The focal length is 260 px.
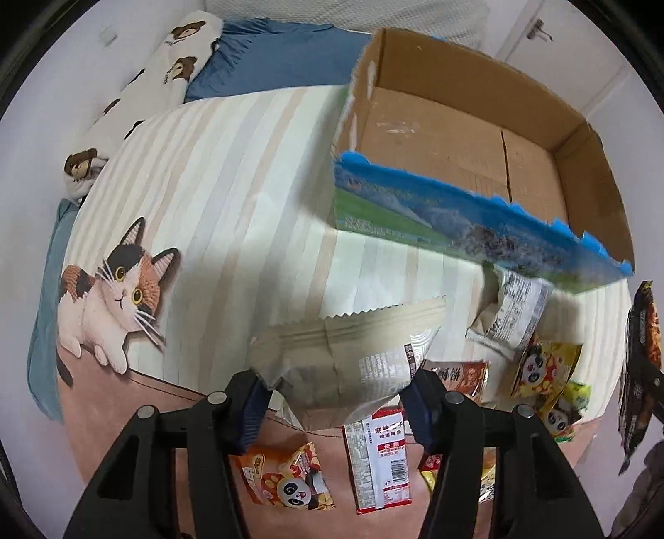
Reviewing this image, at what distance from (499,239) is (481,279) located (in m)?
0.038

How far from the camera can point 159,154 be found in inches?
6.55

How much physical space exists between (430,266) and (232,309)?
0.466 feet

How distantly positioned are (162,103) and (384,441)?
14.79 inches

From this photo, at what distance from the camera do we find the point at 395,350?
8.4 centimetres

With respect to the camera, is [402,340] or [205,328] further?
[205,328]

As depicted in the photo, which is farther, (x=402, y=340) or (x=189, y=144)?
(x=189, y=144)

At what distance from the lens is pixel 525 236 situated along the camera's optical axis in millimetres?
141

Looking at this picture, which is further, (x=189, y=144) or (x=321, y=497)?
(x=189, y=144)

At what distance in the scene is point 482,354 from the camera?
0.167 metres

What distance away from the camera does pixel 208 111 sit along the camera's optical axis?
6.86 inches

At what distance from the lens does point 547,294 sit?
0.176 metres

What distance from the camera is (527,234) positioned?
138mm

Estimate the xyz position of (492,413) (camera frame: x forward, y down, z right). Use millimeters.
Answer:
(66, 46, 54)

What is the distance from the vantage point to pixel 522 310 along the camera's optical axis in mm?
174

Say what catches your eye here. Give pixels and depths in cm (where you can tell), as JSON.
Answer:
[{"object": "empty cardboard box", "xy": [468, 137]}, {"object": "beige snack pouch", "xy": [348, 365], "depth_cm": 8.2}]

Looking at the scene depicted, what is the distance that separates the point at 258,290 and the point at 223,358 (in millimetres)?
51

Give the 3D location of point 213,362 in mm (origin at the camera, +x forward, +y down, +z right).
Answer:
(147, 54, -77)
